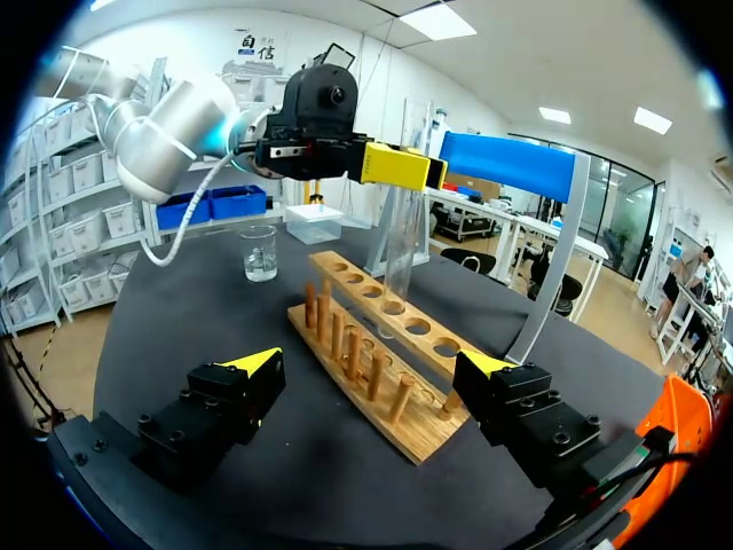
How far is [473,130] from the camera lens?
12.201 ft

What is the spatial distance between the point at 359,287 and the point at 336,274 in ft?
0.110

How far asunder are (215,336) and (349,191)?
103.24 inches

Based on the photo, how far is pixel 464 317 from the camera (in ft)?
1.131

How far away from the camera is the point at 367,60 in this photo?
2.045 metres

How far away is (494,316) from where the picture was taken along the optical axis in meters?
0.351

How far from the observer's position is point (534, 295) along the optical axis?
1.120 meters

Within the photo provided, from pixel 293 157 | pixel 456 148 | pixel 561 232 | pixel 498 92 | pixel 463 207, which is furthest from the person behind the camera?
pixel 498 92

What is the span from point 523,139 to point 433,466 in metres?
6.490

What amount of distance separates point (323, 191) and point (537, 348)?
8.241 feet

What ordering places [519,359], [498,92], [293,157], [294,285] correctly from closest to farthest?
[293,157]
[519,359]
[294,285]
[498,92]

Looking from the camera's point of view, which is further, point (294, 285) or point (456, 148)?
point (294, 285)

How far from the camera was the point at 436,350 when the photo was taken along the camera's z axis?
0.920 ft

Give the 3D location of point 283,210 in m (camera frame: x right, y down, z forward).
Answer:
(-0.699, -0.455, 1.799)

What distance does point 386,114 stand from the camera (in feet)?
8.350

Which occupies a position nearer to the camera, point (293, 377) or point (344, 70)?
point (344, 70)

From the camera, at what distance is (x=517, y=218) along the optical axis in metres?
1.517

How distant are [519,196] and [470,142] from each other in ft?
19.574

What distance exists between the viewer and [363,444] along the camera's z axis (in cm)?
16.3

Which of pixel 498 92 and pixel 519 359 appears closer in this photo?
pixel 519 359

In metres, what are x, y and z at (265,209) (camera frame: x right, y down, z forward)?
(-0.775, -0.425, 1.610)

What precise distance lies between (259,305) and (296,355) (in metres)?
0.117

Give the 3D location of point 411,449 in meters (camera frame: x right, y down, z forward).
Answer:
(0.032, 0.144, 0.149)
